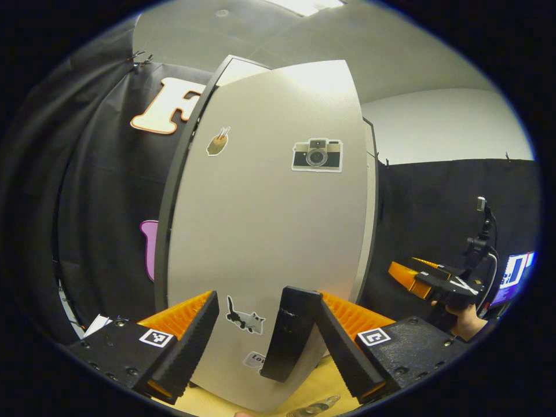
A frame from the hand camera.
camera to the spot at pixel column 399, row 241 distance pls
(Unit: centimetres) about 87.3 centimetres
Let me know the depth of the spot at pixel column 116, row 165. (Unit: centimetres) about 38.2 centimetres
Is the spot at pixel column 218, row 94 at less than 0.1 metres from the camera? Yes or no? no
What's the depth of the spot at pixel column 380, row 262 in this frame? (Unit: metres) about 0.921 metres
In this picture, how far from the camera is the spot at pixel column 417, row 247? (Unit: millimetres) about 883 millimetres
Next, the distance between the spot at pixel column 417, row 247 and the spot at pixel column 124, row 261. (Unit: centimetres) about 143.2 centimetres
